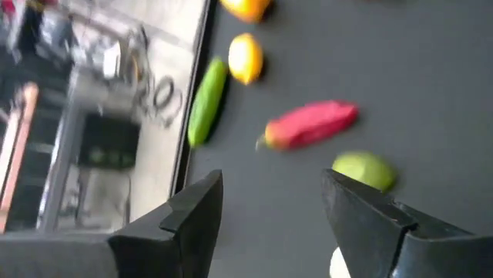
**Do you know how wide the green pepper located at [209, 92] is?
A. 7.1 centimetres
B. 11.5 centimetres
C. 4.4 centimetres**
C. 4.4 centimetres

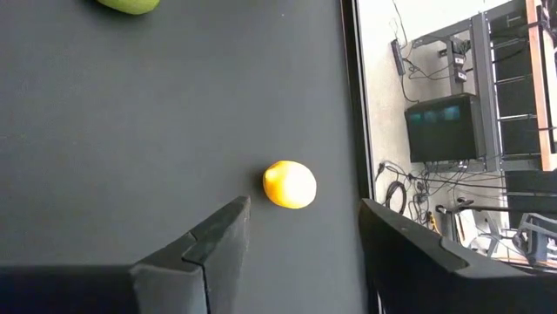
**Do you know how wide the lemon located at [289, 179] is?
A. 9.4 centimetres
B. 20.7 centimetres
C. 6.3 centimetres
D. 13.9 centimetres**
C. 6.3 centimetres

